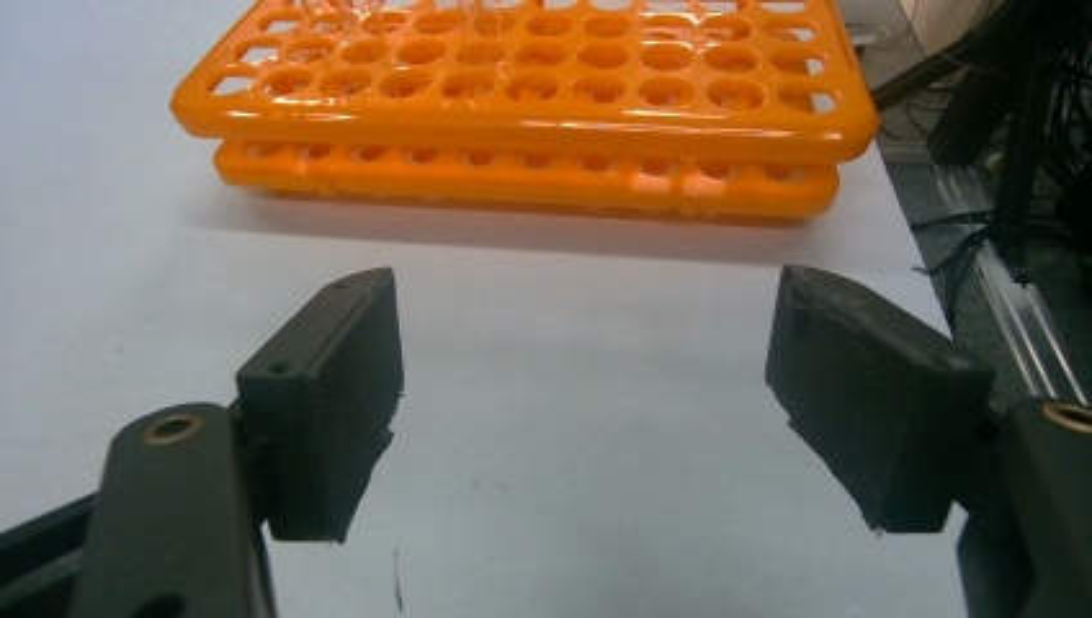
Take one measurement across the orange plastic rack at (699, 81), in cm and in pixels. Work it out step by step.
Actual span ≈ 23.8 cm
Edge pixels: (181, 82), (861, 82)
Apparent span = 861 − 181 = 680 px
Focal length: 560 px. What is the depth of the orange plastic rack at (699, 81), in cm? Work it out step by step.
Distance = focal length × actual span / apparent span = 560 × 23.8 / 680 = 19.6 cm
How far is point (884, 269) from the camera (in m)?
0.196
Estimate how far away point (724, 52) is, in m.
0.198
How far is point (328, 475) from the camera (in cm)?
7.4
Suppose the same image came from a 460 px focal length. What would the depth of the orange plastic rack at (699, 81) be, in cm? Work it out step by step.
Distance = focal length × actual span / apparent span = 460 × 23.8 / 680 = 16.1 cm
